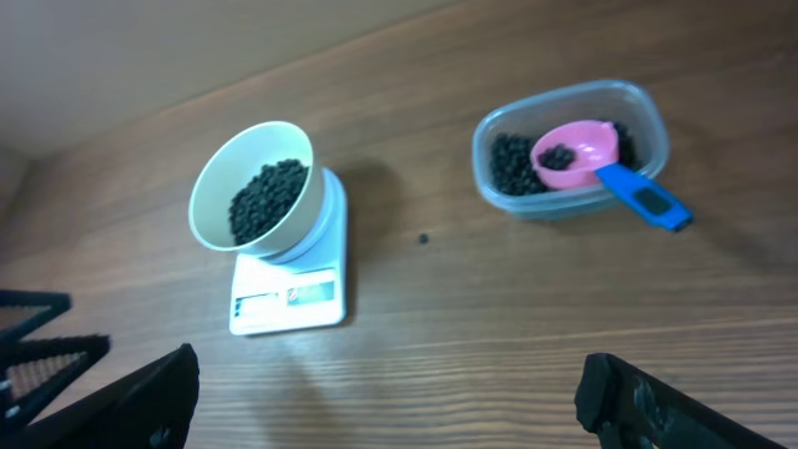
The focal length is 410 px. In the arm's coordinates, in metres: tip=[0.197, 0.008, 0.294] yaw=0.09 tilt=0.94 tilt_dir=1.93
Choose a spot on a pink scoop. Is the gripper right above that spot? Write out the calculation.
Pink scoop: pixel (589, 136)
Going straight down, the gripper lands at: (515, 412)
Error right in the picture ≈ 0.103 m
Error up in the picture ≈ 0.242 m
Picture right, in the arm's axes = (cos(yaw), sin(yaw)) = (cos(0.09), sin(0.09)) = (0.996, 0.090)
Picture up, in the arm's axes = (-sin(yaw), cos(yaw)) = (-0.090, 0.996)
Move = error right · picture right + error up · picture up = 0.103 · (0.996, 0.090) + 0.242 · (-0.090, 0.996) = (0.081, 0.250) m
New position = tip + move = (0.197, 0.008) + (0.081, 0.250) = (0.278, 0.258) m
Length of the move = √(0.081² + 0.250²) = 0.263 m
Lined up (within 0.02 m)? 0.263 ≥ 0.02, so no
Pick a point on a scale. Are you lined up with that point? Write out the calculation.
Scale: pixel (289, 293)
Going straight down, the gripper lands at: (515, 412)
Error right in the picture ≈ -0.240 m
Error up in the picture ≈ 0.127 m
Picture right, in the arm's axes = (cos(yaw), sin(yaw)) = (cos(0.09), sin(0.09)) = (0.996, 0.090)
Picture up, in the arm's axes = (-sin(yaw), cos(yaw)) = (-0.090, 0.996)
Move = error right · picture right + error up · picture up = -0.240 · (0.996, 0.090) + 0.127 · (-0.090, 0.996) = (-0.250, 0.105) m
New position = tip + move = (0.197, 0.008) + (-0.250, 0.105) = (-0.053, 0.113) m
Length of the move = √((-0.250)² + 0.105²) = 0.271 m
Lined up (within 0.02 m)? 0.271 ≥ 0.02, so no
